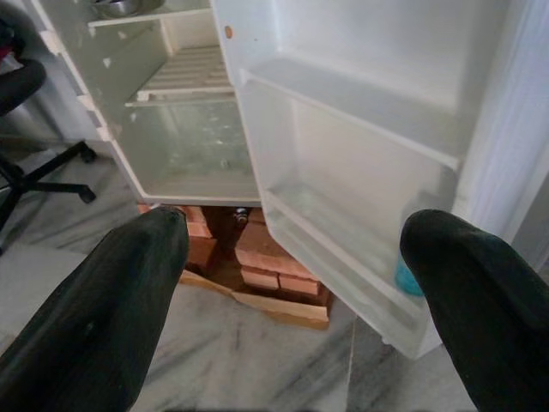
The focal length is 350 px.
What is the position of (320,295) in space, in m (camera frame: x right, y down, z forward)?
(0.104, 0.213, 0.829)

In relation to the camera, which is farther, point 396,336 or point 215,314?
point 215,314

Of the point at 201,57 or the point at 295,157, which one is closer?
the point at 295,157

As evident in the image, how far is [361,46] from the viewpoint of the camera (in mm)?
368

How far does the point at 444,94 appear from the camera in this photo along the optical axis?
31.9cm

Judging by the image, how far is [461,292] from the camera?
0.075 m

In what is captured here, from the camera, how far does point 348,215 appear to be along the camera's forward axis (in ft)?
1.912

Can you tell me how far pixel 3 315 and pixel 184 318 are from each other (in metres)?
0.555

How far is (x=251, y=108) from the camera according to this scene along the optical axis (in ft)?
1.666

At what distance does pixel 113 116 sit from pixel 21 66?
593mm

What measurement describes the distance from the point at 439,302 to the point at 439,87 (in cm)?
29.2

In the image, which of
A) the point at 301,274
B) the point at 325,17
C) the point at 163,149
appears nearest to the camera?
the point at 325,17

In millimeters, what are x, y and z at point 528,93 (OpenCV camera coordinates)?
(155, -70, 212)

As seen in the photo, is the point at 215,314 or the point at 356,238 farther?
the point at 215,314

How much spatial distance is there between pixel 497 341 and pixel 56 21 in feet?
2.615

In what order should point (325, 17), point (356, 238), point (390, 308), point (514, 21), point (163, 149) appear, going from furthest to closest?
point (163, 149)
point (356, 238)
point (390, 308)
point (325, 17)
point (514, 21)

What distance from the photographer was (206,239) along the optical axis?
100.1 cm

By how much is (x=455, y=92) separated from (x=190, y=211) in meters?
0.755

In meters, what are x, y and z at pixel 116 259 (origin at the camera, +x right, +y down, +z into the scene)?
(-0.031, 0.010, 0.067)

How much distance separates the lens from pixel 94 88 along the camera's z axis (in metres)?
0.716

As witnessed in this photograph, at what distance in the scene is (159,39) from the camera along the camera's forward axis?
2.996ft

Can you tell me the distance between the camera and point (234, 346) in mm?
845
